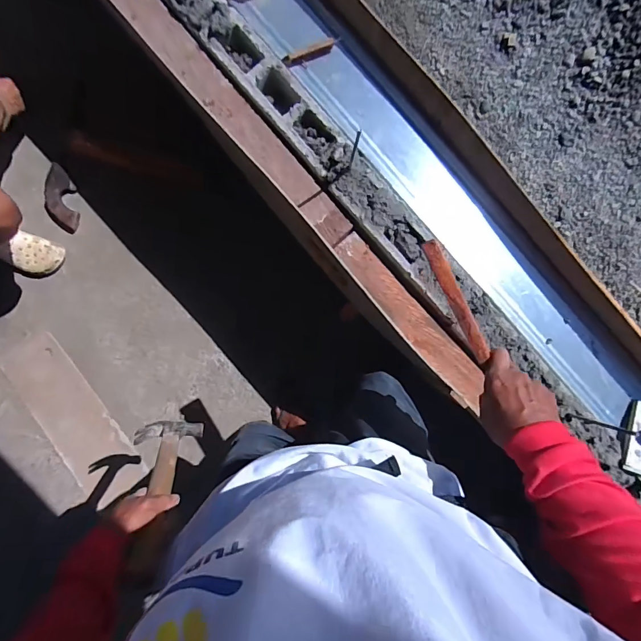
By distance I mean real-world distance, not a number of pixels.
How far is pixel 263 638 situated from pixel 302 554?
5.6cm

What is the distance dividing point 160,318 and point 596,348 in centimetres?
114.1

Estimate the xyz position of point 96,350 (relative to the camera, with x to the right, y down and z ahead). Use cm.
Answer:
(-66.5, 9.0, 117.2)

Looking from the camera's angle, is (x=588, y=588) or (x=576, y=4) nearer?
(x=588, y=588)

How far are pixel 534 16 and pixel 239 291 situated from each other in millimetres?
1122

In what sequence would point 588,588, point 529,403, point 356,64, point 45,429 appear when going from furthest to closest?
1. point 45,429
2. point 356,64
3. point 529,403
4. point 588,588

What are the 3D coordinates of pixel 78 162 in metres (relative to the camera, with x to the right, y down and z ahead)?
(-0.685, -0.448, 1.121)

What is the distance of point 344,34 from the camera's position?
80.4 centimetres

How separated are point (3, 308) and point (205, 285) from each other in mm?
607

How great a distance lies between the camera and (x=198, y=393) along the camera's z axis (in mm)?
1219

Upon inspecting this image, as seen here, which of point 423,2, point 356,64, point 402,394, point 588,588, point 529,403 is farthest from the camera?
point 423,2

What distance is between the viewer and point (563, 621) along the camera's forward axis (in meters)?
0.24

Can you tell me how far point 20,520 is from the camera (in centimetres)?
172.0

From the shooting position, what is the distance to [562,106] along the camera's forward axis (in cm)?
111.6

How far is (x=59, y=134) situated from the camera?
109.5 centimetres

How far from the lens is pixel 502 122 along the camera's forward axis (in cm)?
111.5

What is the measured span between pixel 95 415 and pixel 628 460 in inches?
54.48

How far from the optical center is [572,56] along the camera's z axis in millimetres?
1089

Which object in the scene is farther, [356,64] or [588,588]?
[356,64]

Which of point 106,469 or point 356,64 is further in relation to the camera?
point 106,469

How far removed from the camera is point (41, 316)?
1144 mm

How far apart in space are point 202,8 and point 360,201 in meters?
0.50

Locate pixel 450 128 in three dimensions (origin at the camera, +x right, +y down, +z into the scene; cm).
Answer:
(27.2, -40.1, 82.6)
